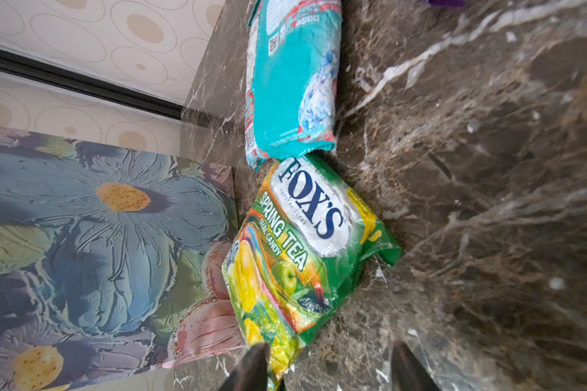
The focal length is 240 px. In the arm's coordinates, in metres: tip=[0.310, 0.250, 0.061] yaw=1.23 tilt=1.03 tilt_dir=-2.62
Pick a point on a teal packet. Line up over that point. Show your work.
Teal packet: at (296, 29)
Going straight down, the gripper lands at: (401, 328)
Error right in the image: about -0.043 m
Error up in the image: about 0.167 m
Image right, in the arm's axes = (cos(yaw), sin(yaw)) = (cos(1.23), sin(1.23)) = (0.334, 0.942)
Image up, in the arm's axes = (-sin(yaw), cos(yaw)) = (-0.942, 0.334)
Move = error right * image right + error up * image up = -0.043 * (0.334, 0.942) + 0.167 * (-0.942, 0.334) = (-0.172, 0.015) m
Goal = tip + move = (0.310, 0.250) + (-0.172, 0.015) = (0.138, 0.265) m
Distance to move = sqrt((-0.172)^2 + 0.015^2) = 0.173 m
Already lined up (within 0.02 m)? 0.173 >= 0.02, so no
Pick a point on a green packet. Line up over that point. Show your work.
Green packet: at (310, 234)
Going straight down, the gripper lands at: (401, 328)
Error right in the image: about -0.047 m
Error up in the image: about 0.047 m
Image right, in the arm's axes = (cos(yaw), sin(yaw)) = (cos(1.23), sin(1.23)) = (0.334, 0.942)
Image up, in the arm's axes = (-sin(yaw), cos(yaw)) = (-0.942, 0.334)
Move = error right * image right + error up * image up = -0.047 * (0.334, 0.942) + 0.047 * (-0.942, 0.334) = (-0.060, -0.029) m
Goal = tip + move = (0.310, 0.250) + (-0.060, -0.029) = (0.250, 0.221) m
Distance to move = sqrt((-0.060)^2 + (-0.029)^2) = 0.067 m
Already lined up (within 0.02 m)? 0.067 >= 0.02, so no
